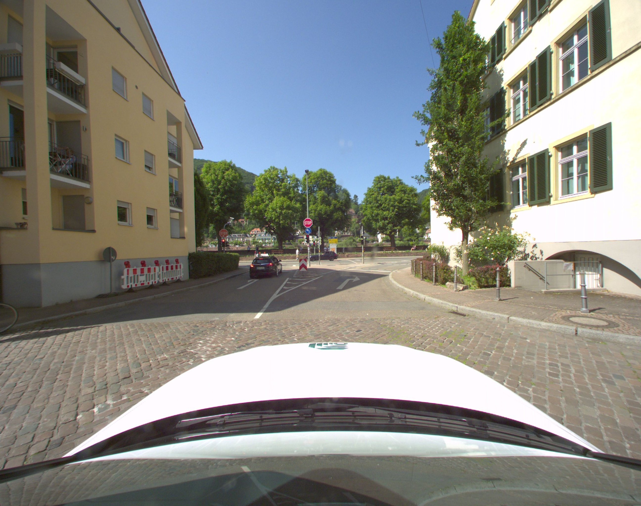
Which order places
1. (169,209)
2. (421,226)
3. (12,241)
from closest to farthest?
(12,241) → (169,209) → (421,226)

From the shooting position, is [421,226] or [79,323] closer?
[79,323]

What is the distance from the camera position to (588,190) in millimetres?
7211

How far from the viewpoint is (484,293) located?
7461mm

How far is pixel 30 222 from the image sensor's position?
24.2ft

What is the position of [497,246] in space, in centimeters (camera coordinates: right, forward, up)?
(656, 911, 21)

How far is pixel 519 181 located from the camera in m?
9.85

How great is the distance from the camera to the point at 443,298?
7111mm

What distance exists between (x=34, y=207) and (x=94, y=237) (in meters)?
1.90

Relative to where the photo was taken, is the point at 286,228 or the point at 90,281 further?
the point at 286,228

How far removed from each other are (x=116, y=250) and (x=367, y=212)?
41.3m

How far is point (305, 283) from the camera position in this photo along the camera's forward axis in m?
12.3

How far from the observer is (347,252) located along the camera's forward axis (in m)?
45.6

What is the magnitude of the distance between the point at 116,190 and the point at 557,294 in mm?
16292

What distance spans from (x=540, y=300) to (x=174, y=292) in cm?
1308

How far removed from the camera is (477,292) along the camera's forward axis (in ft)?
25.4

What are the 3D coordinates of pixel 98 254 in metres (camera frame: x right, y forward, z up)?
(-8.75, 9.24, -0.10)

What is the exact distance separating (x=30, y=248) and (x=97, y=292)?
2.44 m

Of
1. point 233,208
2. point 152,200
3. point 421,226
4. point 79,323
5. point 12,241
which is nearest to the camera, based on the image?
point 79,323

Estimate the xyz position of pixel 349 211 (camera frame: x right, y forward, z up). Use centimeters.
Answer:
(439, 4314, 719)

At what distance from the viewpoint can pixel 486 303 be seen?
6.25 metres

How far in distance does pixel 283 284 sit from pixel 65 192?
9.15 m

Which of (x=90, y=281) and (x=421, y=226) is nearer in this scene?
(x=90, y=281)
